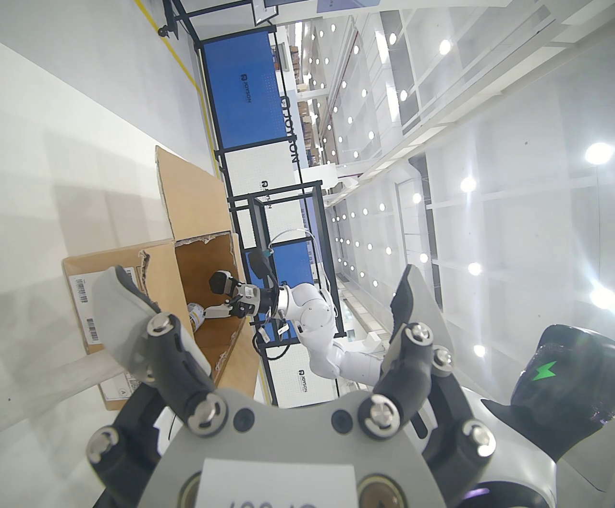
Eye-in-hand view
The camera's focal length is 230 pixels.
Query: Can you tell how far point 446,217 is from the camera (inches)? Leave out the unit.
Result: 181.4
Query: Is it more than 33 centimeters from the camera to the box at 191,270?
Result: Yes
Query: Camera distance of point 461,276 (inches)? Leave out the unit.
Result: 178.2
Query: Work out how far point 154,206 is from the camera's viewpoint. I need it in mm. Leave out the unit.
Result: 539
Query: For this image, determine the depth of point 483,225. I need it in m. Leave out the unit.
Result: 4.002
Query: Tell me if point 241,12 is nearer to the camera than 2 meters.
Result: No
